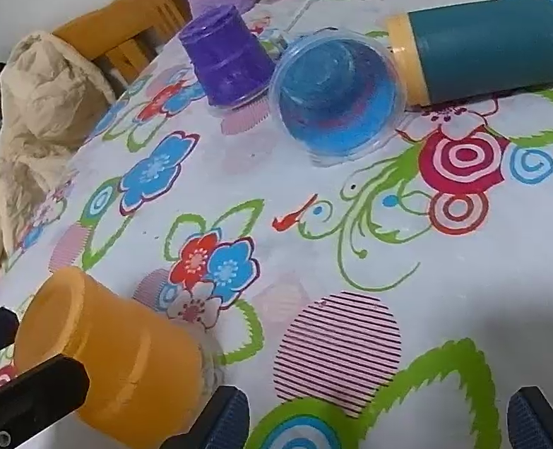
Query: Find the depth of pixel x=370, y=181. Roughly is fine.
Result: 24 centimetres
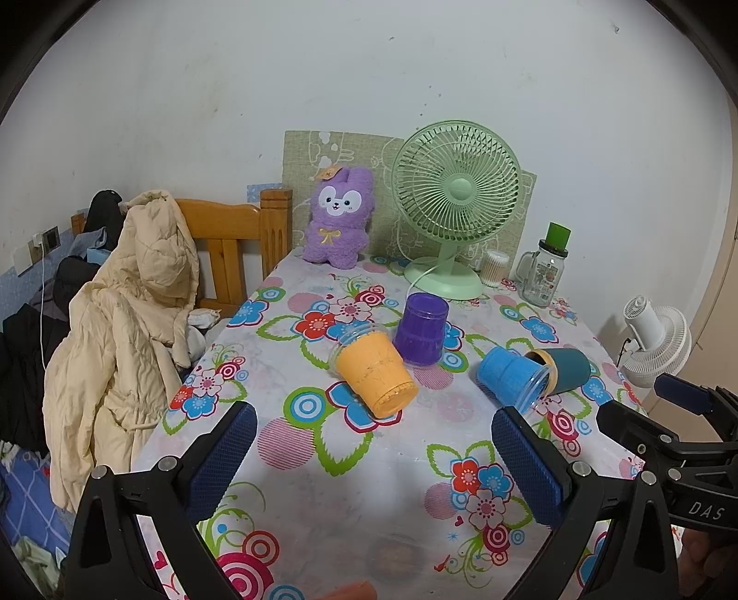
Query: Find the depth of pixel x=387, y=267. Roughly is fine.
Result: 63 centimetres
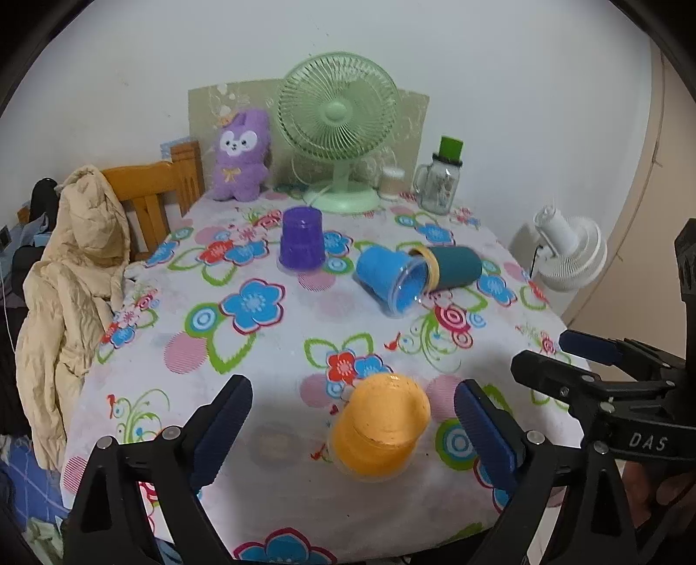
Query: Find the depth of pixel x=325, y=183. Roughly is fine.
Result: 58 centimetres
